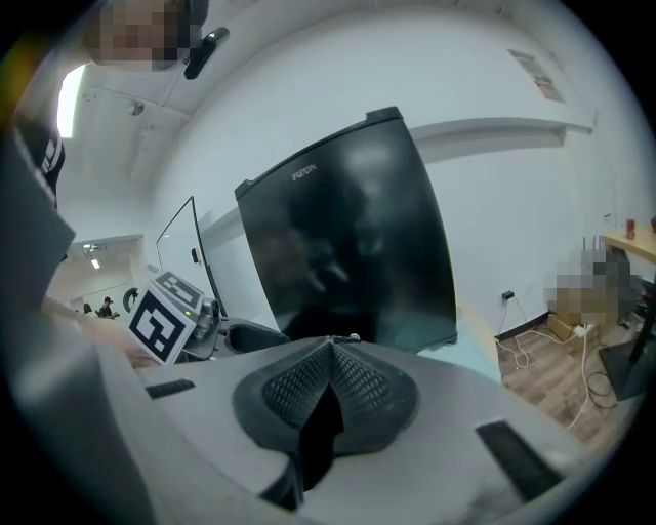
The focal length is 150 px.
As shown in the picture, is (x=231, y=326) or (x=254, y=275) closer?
(x=231, y=326)

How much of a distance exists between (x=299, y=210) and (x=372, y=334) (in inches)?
11.00

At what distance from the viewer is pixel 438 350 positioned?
0.818 feet

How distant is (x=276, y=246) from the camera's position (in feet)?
1.031

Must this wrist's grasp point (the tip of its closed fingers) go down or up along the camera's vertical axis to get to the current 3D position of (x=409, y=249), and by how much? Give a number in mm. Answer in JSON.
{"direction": "up", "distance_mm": 67}

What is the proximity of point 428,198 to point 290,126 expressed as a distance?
1.006 meters

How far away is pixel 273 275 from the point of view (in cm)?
33.4

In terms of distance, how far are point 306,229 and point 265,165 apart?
0.881 metres

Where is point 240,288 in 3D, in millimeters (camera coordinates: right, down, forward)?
(-831, 287, 1313)

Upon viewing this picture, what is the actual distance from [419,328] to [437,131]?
1008 millimetres

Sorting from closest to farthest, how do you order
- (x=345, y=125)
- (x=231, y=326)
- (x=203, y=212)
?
(x=231, y=326)
(x=345, y=125)
(x=203, y=212)

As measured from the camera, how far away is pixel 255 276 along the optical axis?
1.220m

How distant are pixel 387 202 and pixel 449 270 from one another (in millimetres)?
156

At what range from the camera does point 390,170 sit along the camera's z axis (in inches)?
8.69

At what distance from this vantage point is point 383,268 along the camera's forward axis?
0.830 feet

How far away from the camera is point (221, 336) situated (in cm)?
15.2

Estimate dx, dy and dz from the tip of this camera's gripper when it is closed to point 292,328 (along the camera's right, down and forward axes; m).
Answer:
(-0.081, 0.117, 0.240)

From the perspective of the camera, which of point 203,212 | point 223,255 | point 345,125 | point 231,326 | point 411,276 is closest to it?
point 231,326

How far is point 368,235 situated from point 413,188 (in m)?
0.107

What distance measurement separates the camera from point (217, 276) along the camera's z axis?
1.407 meters

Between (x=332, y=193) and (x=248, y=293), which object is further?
(x=248, y=293)

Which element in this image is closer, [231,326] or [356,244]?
[231,326]

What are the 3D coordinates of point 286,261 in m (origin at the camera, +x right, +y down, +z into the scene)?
(-0.089, 0.008, 0.313)

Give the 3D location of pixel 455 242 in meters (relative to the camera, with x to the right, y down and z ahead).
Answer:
(0.714, -0.088, 0.725)

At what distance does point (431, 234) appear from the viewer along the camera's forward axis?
0.726 ft

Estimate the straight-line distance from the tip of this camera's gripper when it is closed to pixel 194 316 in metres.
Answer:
0.119

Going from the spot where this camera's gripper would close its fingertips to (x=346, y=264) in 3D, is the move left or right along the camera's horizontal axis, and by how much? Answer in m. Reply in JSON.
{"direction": "right", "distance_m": 0.039}
